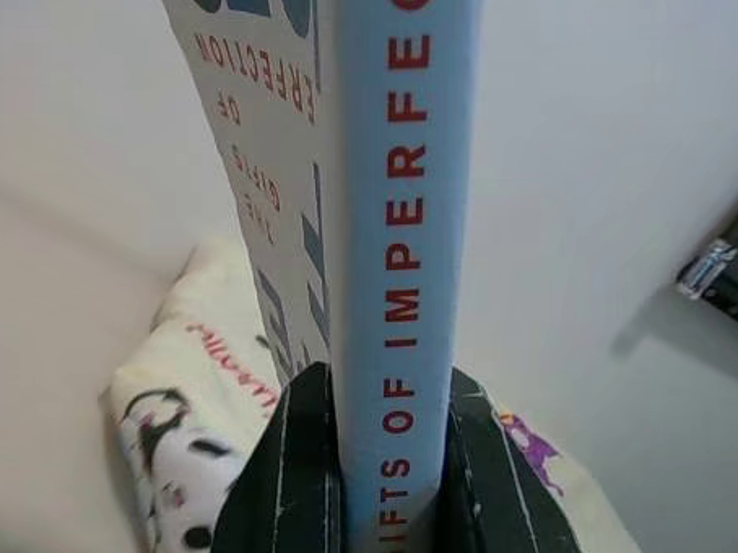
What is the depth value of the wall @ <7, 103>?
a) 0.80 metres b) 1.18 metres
a) 0.80 metres
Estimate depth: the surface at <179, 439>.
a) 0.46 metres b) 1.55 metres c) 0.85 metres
a) 0.46 metres
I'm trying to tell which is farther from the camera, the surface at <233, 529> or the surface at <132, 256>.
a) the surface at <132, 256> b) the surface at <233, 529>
a) the surface at <132, 256>
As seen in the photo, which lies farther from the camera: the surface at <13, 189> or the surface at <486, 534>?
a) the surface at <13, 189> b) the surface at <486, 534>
a) the surface at <13, 189>
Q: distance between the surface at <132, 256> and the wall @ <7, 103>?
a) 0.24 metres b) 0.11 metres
a) 0.24 metres
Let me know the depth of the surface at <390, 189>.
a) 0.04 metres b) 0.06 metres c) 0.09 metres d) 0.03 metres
b) 0.06 metres
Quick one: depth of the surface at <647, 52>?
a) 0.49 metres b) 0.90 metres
b) 0.90 metres
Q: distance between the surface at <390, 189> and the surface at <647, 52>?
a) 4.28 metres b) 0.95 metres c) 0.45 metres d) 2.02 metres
b) 0.95 metres
